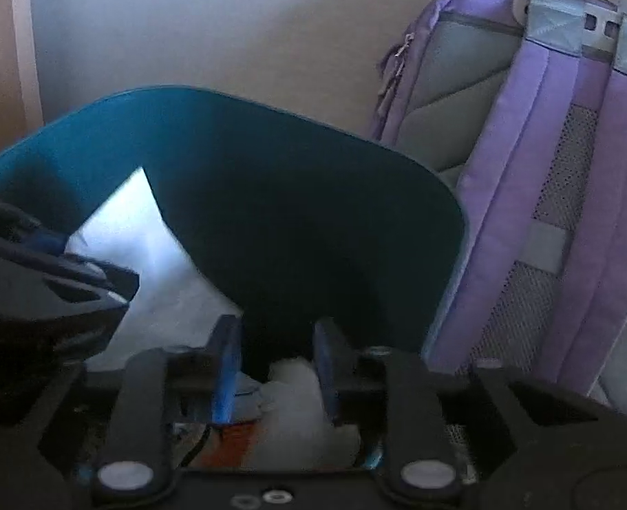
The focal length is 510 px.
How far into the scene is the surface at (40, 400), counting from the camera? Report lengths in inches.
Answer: Approximately 2.9 in.
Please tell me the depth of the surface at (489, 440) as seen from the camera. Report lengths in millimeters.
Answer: 77 mm.
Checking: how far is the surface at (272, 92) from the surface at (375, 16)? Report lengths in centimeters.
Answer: ~15.5 cm
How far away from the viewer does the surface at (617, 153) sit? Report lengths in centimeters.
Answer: About 33.6 cm from the camera.
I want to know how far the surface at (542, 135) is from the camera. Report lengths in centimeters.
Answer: Around 35.2 cm.
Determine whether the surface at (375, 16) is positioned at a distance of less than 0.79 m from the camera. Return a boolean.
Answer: True
